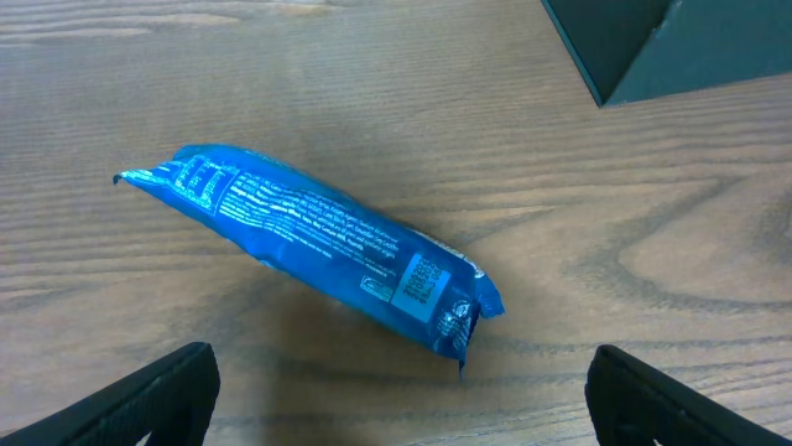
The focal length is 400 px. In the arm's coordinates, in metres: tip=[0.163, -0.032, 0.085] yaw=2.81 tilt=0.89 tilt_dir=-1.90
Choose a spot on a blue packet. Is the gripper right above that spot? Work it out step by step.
Blue packet: pixel (292, 221)
Where the gripper would land: (395, 388)
Error right in the picture ≈ -0.046 m
Error up in the picture ≈ 0.066 m
Picture right, in the arm's axes = (cos(yaw), sin(yaw)) = (cos(2.81), sin(2.81)) = (-0.946, 0.326)
Picture up, in the arm's axes = (-sin(yaw), cos(yaw)) = (-0.326, -0.946)
Move = error right × picture right + error up × picture up = -0.046 × (-0.946, 0.326) + 0.066 × (-0.326, -0.946) = (0.022, -0.077) m
New position = tip + move = (0.163, -0.032) + (0.022, -0.077) = (0.185, -0.109) m
Distance to move = √(0.022² + (-0.077)²) = 0.080 m
Lined up (within 0.02 m)? 0.080 ≥ 0.02, so no
